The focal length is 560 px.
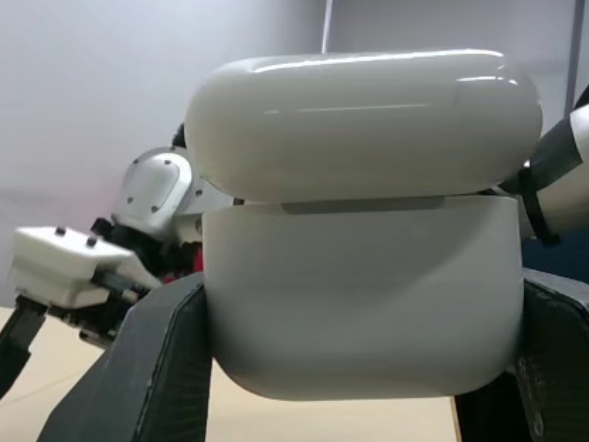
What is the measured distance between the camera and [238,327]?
0.286 ft

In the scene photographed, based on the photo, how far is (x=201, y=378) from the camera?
0.087m

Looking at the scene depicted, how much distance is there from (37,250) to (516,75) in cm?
25.6

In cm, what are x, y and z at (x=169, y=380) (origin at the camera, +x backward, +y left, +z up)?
(-6.7, 1.6, -2.0)

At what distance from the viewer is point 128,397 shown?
6.2cm

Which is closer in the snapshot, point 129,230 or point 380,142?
point 380,142

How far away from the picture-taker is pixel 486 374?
0.277 feet

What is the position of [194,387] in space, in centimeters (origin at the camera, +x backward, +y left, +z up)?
(-8.1, 1.5, -2.5)

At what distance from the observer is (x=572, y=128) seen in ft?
0.998

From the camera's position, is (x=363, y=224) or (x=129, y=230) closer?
(x=363, y=224)

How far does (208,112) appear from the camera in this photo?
0.080 m

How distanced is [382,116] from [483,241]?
2.5cm

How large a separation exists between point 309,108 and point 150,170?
283mm

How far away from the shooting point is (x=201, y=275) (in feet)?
0.324

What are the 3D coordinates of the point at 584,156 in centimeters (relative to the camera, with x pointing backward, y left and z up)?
(-29.6, -15.5, 3.5)

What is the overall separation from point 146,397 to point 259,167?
1.40 inches

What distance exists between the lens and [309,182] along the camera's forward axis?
8.1 centimetres

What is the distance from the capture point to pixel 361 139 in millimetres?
78

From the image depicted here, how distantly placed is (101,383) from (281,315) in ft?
0.100
